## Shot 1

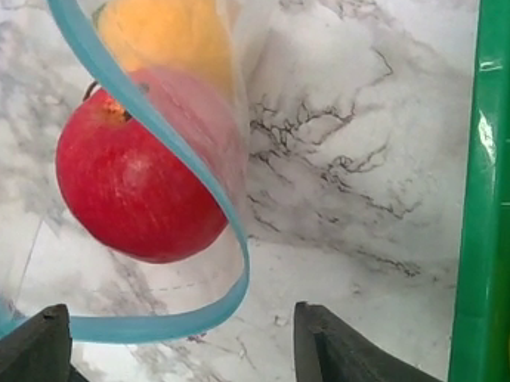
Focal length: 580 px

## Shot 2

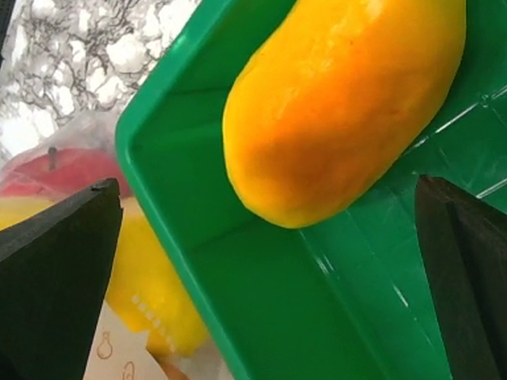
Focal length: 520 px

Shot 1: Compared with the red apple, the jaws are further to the right in the image.
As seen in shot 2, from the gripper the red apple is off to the left.
